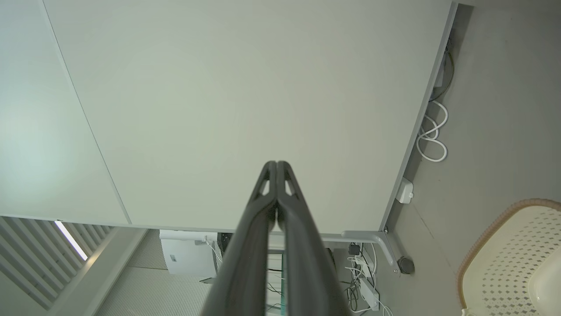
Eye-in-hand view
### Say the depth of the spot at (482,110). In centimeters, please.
54.9cm

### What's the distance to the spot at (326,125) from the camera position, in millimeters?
736mm

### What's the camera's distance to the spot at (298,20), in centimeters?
58.2cm

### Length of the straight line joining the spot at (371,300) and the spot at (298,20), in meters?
1.435m

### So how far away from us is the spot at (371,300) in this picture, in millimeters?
1208mm

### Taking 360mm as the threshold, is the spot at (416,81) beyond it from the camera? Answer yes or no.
Yes

